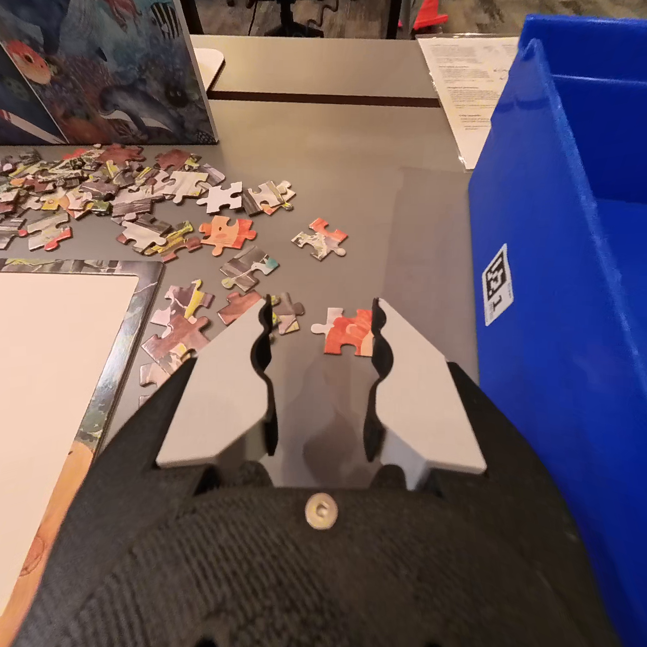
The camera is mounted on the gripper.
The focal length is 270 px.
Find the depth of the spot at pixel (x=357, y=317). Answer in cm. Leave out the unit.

18.6

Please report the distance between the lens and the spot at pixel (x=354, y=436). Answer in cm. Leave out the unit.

15.3

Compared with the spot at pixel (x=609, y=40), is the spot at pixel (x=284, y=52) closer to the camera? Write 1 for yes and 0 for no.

0

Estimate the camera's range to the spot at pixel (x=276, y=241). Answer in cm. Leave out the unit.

21.9

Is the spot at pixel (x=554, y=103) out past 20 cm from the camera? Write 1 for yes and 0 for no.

0

